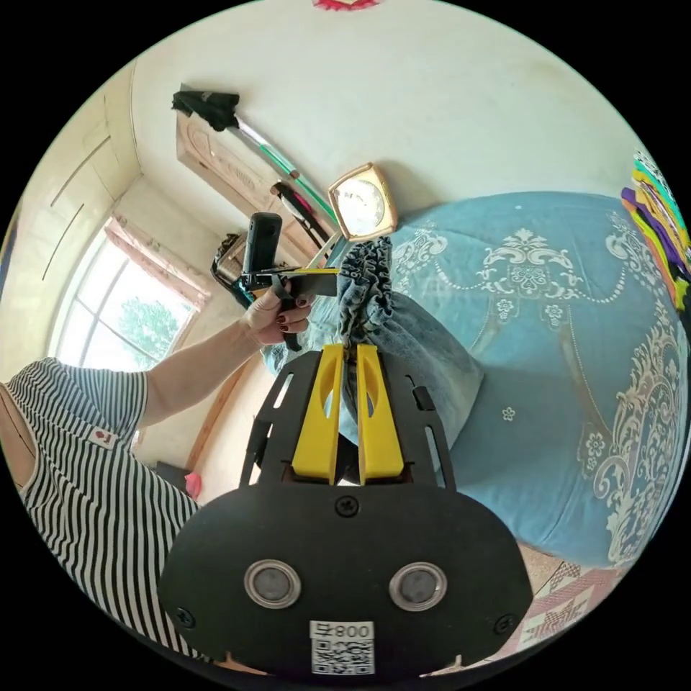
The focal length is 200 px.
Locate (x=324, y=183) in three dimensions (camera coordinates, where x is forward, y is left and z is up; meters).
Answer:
(1.129, 0.174, 1.189)

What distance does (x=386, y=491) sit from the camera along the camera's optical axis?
0.158 feet

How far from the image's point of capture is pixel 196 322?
2.764 meters

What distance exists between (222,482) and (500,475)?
3.128 metres

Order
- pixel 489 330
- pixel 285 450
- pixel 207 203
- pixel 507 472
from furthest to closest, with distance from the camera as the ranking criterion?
pixel 207 203, pixel 489 330, pixel 507 472, pixel 285 450

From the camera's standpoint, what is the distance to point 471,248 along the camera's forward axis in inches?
23.36

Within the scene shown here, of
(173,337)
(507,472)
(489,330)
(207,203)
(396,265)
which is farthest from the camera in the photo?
(173,337)

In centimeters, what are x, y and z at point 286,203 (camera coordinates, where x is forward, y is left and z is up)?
(122.8, 46.3, 110.5)

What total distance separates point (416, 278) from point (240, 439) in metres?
2.690

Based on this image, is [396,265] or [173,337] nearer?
[396,265]

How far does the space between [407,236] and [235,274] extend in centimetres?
220.5

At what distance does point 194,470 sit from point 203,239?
426.5 centimetres

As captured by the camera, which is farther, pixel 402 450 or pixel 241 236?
pixel 241 236

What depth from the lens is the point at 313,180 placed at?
1.137m

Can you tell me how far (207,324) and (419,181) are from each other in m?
3.490

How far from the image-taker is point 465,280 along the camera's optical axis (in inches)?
22.03

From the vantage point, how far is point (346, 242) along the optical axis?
131.8 centimetres

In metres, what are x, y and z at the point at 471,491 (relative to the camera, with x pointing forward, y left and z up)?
(0.297, -0.244, -0.276)

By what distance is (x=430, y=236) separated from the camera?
30.78 inches

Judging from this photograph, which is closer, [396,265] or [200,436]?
[396,265]

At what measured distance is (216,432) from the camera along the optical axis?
9.706 feet

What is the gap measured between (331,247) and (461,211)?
0.910 metres

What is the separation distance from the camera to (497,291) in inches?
18.30
